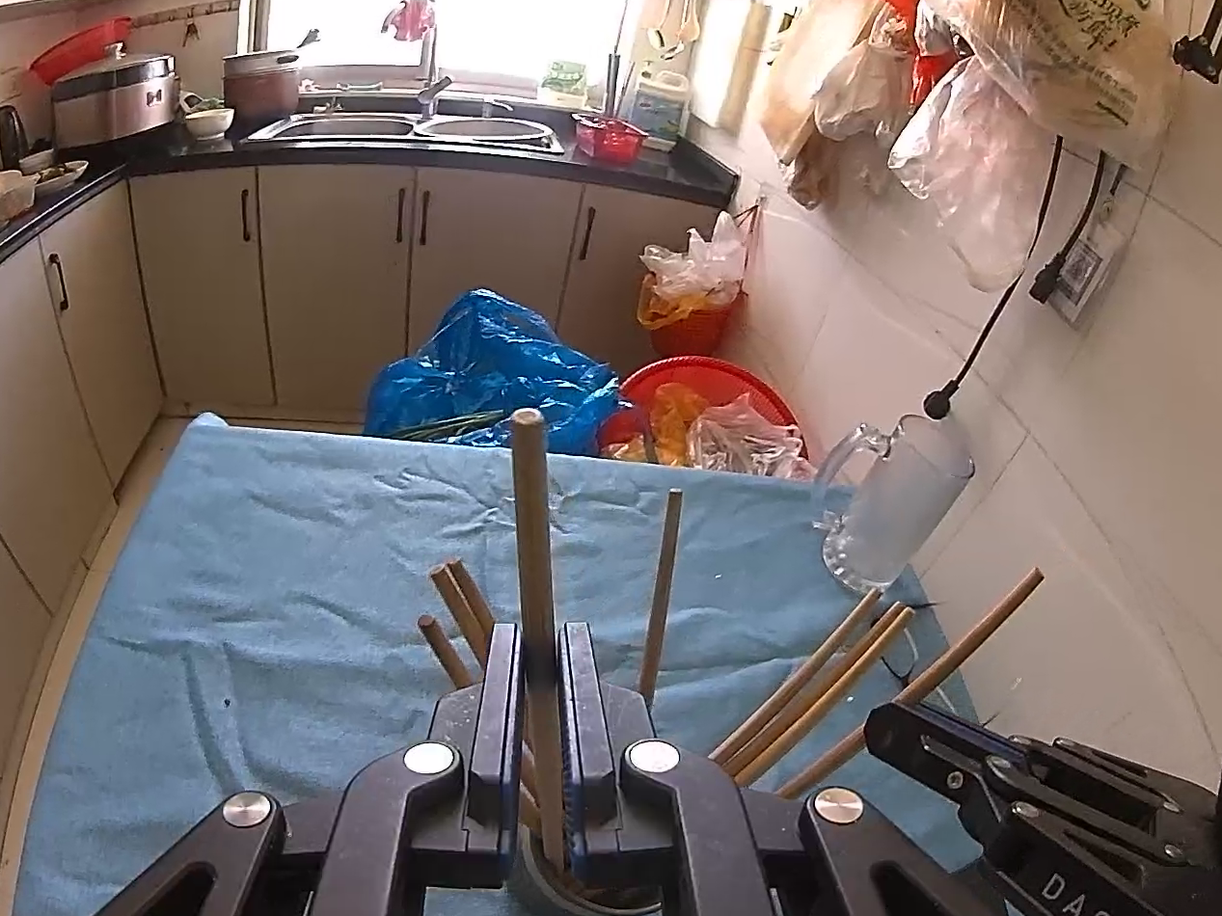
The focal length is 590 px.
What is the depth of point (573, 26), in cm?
135.3
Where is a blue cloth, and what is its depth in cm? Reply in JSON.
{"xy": [237, 616], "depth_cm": 35.7}
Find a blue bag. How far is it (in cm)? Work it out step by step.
Position in the image: (488, 365)
Endpoints: (397, 360), (618, 381)
Span in the image = √((618 - 397)² + (381 - 360)²) = 222 px
Actual span ≈ 29.2 cm
Distance = focal length · actual span / span in the image = 590 · 29.2 / 222 = 77.6 cm
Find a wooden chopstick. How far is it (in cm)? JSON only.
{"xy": [532, 540], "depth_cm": 10.8}
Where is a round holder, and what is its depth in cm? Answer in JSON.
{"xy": [595, 901], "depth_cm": 19.8}
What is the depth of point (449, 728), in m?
0.09
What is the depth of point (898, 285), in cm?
68.0
